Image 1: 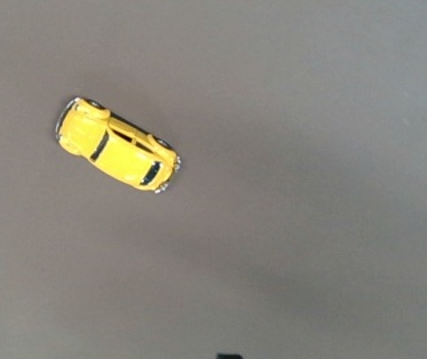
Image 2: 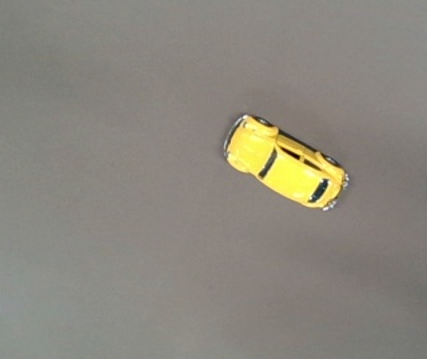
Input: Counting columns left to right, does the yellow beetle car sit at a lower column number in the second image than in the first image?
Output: no
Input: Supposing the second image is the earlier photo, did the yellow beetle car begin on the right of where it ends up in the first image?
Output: yes
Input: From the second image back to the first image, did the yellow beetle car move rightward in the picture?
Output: no
